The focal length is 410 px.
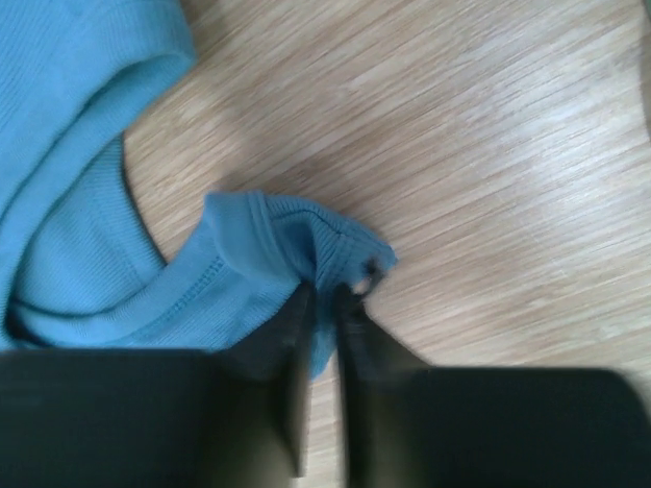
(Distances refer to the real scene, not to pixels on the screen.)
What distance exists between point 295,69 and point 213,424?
125 mm

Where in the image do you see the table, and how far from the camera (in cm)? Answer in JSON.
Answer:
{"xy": [495, 151], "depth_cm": 13.1}

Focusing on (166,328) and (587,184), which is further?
(166,328)

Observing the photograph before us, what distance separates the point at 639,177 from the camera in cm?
12.4

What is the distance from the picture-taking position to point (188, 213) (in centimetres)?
16.3

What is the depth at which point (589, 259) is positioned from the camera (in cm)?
13.6

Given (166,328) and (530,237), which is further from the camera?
(166,328)

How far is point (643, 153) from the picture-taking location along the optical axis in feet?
0.400

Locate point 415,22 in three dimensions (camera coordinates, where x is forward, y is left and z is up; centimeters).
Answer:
(12.2, -2.7, 6.7)

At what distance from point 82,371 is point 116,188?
150mm

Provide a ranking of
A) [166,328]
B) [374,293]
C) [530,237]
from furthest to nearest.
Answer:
[166,328]
[374,293]
[530,237]

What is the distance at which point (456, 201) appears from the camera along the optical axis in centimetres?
13.9

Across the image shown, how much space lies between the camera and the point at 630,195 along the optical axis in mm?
127

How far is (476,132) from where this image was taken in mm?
130

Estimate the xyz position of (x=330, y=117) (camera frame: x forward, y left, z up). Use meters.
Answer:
(0.138, -0.002, 0.043)

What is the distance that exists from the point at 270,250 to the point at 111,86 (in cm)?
8.2

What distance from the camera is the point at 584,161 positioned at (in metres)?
0.126
